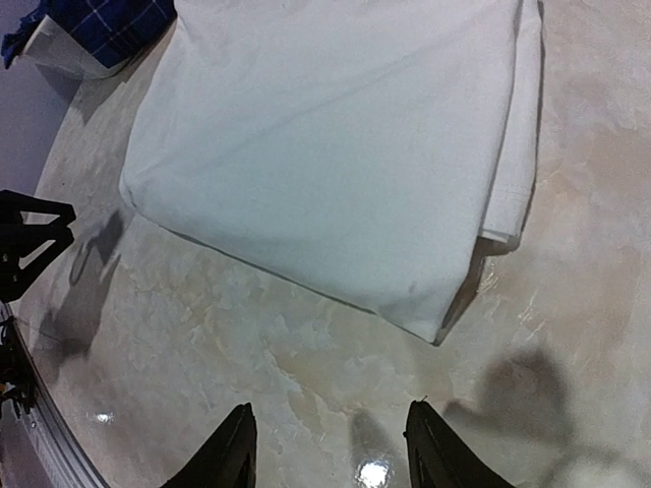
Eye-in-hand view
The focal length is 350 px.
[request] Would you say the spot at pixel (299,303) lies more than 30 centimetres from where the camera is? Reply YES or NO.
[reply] NO
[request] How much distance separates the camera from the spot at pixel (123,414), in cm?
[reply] 23.7
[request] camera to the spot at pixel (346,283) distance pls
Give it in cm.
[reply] 14.2
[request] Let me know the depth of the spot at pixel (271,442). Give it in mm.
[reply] 173
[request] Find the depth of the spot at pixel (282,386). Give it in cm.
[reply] 17.8
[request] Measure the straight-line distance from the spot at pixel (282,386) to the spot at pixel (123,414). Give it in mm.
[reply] 174
